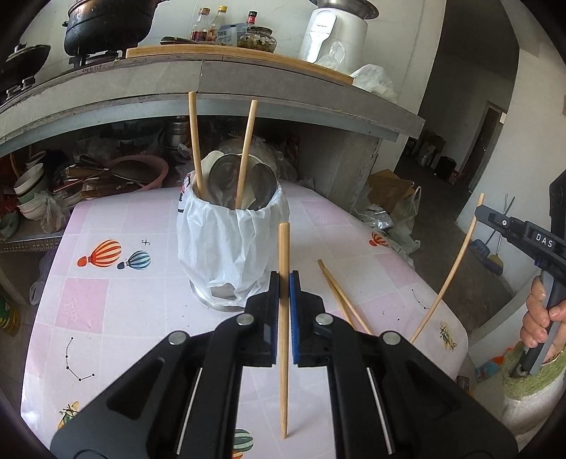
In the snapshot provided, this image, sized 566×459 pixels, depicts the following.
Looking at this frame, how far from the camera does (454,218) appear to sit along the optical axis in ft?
6.862

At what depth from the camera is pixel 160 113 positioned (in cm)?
31.3

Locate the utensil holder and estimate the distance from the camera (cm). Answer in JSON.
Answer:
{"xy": [230, 243], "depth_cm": 18.7}

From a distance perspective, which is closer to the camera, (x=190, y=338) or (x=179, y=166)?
(x=190, y=338)

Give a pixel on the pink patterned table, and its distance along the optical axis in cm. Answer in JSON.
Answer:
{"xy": [105, 282], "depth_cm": 24.4}

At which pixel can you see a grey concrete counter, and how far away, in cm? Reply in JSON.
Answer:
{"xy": [247, 92], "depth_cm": 31.3}

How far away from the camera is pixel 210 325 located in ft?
0.834

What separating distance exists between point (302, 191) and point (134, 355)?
0.524 metres

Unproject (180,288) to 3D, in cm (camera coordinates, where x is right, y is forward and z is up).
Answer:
(-15.3, 28.5, -9.4)

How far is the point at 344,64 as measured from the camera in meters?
0.445

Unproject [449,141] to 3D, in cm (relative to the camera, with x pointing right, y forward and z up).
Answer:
(342.1, 329.7, 173.7)

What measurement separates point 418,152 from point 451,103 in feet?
4.642

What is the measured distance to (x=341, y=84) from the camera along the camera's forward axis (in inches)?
14.14

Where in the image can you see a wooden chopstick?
[283,317]

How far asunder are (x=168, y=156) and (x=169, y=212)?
0.382 meters

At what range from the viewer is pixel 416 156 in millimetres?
3775

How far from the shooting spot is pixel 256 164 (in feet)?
0.782

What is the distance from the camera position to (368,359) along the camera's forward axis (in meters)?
0.065

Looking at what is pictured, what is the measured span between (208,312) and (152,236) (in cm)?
18.3

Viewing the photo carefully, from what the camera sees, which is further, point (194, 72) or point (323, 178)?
point (323, 178)
